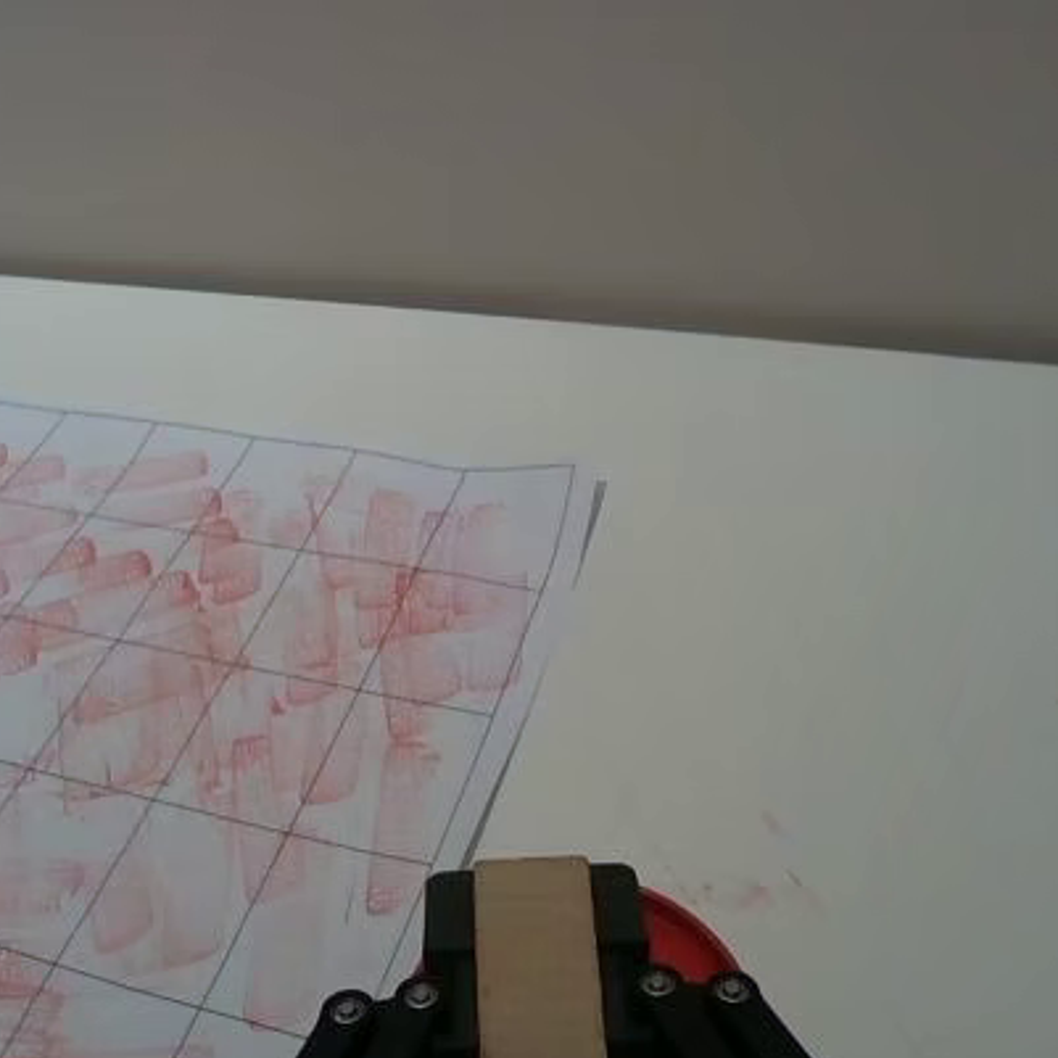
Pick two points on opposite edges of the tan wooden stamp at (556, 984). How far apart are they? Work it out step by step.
Physical size ≈ 1.7 cm
Edge pixels: (479, 988), (600, 982)
Apparent size = sqrt((600 - 479)^2 + (988 - 982)^2) = 121 px
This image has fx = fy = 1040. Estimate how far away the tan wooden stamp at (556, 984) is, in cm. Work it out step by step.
Depth = focal length * physical size / apparent size = 1040 * 1.7 / 121 = 14.6 cm
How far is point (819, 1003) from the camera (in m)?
0.189
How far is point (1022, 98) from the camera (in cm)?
24.5
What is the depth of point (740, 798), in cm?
21.7
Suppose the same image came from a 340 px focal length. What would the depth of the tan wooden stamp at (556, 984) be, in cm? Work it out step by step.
Depth = focal length * physical size / apparent size = 340 * 1.7 / 121 = 4.8 cm
